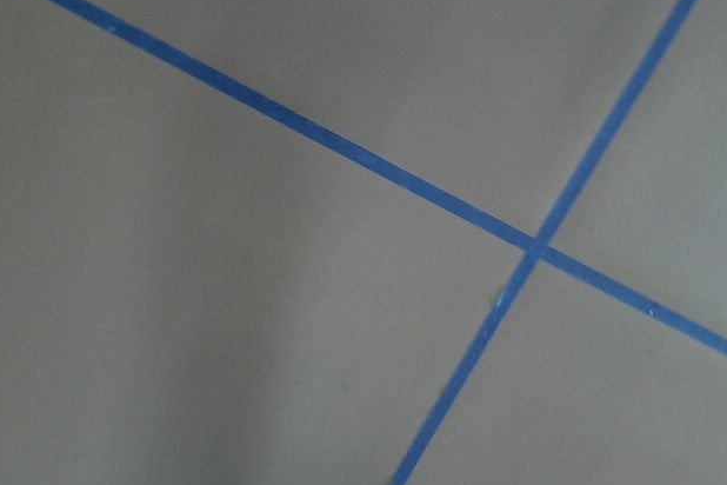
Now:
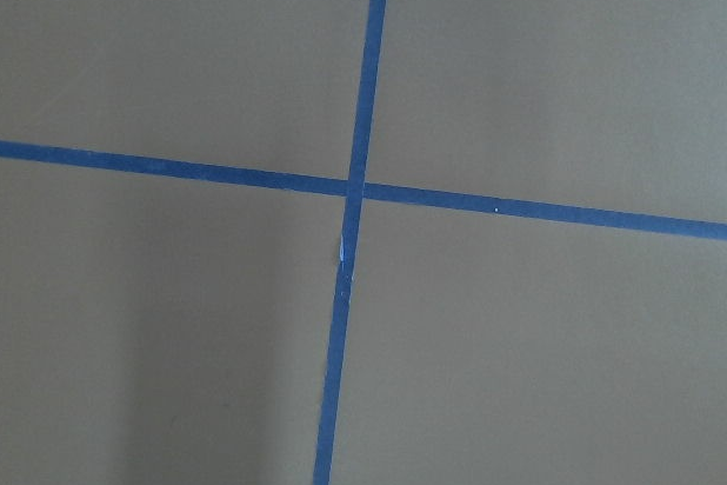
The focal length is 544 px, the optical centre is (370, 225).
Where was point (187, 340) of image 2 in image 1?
[334, 323]
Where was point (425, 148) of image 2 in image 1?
[614, 235]
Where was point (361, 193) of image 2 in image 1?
[540, 254]
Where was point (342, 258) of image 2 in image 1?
[499, 303]
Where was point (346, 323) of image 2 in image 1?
[477, 359]
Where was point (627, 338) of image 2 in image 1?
[704, 457]
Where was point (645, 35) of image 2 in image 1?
out of view
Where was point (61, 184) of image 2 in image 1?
[273, 141]
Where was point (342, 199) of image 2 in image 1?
[522, 253]
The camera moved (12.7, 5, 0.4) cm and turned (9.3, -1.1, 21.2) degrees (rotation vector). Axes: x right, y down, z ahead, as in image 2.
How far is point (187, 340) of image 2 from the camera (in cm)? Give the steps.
In image 1: (334, 323)
Lens distortion: small
Without the rotation = (334, 323) rotated by (-9.3, 1.1, -21.2) degrees = (399, 421)
Parallax in x = 399 - 187 = 212 px
Pixels from centre = 399 - 370 = 29 px
Depth = (focal length * move right - pixels from centre * move ahead) / parallax = (544 * 12.7 - 29 * 0.4) / 212 = (6908.8 - 11.6) / 212 = 6897.2 / 212 = 32.5 cm
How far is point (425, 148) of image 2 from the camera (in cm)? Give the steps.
In image 1: (614, 235)
Lens distortion: small
Without the rotation = (614, 235) rotated by (-9.3, 1.1, -21.2) degrees = (630, 230)
Parallax in x = 630 - 425 = 205 px
Pixels from centre = 630 - 370 = 260 px
Depth = (focal length * move right - pixels from centre * move ahead) / parallax = (544 * 12.7 - 260 * 0.4) / 205 = (6908.8 - 104) / 205 = 6804.8 / 205 = 33.2 cm
